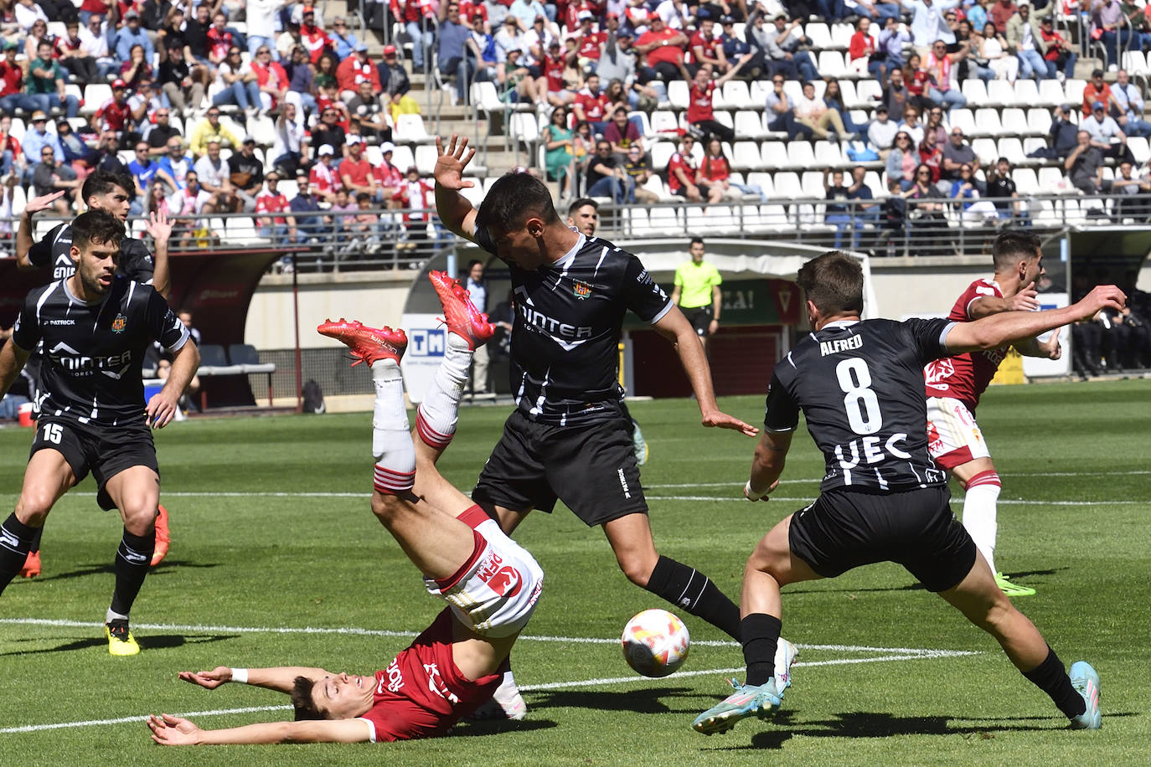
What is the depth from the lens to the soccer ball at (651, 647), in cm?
1333.6
